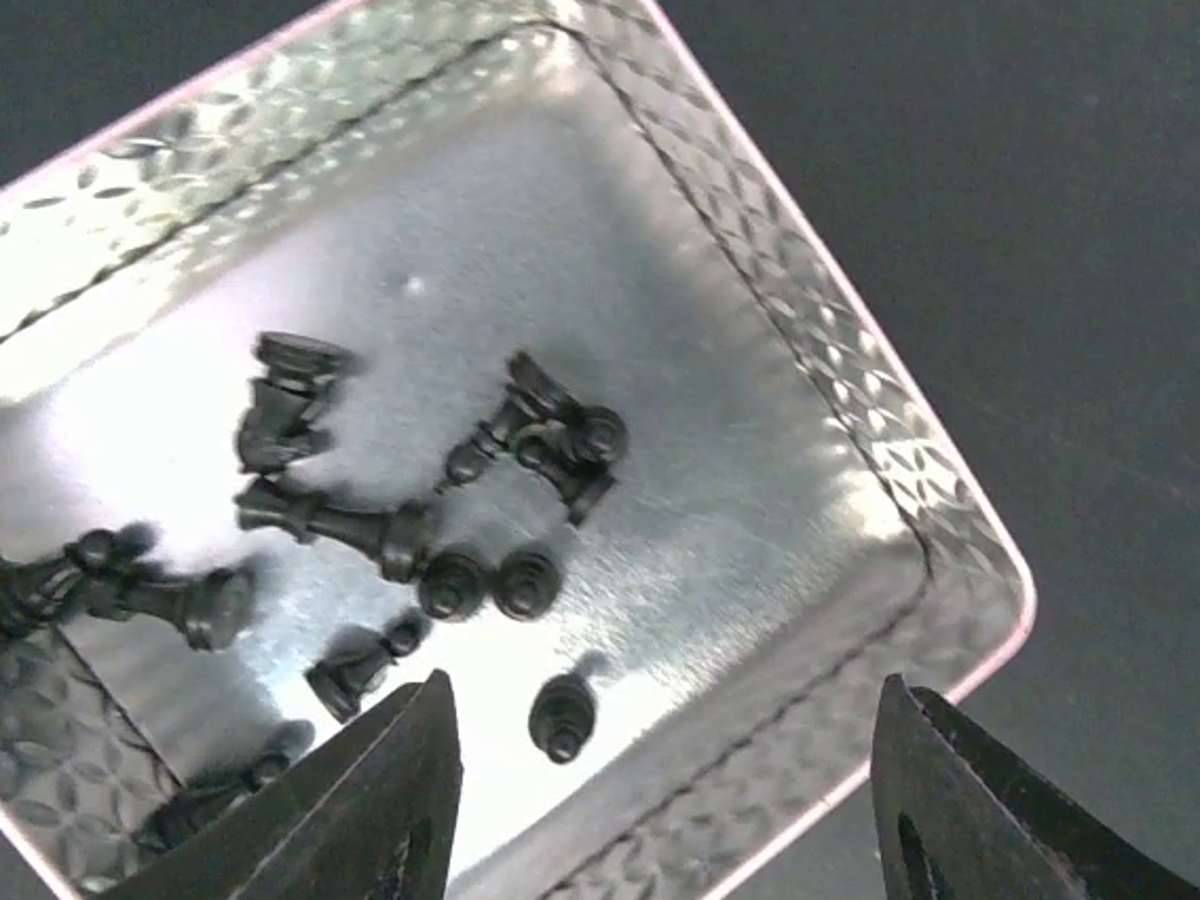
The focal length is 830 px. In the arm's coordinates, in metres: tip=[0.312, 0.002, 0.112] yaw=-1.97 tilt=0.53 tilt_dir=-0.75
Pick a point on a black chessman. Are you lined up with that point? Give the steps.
Black chessman: pixel (391, 537)
Spot straight below the gripper: (586, 606)
Error right in the picture ~ -0.042 m
Error up in the picture ~ 0.017 m
Picture right, in the arm's axes = (cos(yaw), sin(yaw)) = (cos(-1.97), sin(-1.97)) = (-0.389, -0.921)
Picture up, in the arm's axes = (-sin(yaw), cos(yaw)) = (0.921, -0.389)
Move = error right * picture right + error up * picture up = -0.042 * (-0.389, -0.921) + 0.017 * (0.921, -0.389) = (0.032, 0.032) m
Target = tip + move = (0.312, 0.002) + (0.032, 0.032) = (0.344, 0.034) m
Distance to move = sqrt(0.032**2 + 0.032**2) = 0.045 m
Lined up (within 0.02 m)? 0.045 >= 0.02, so no
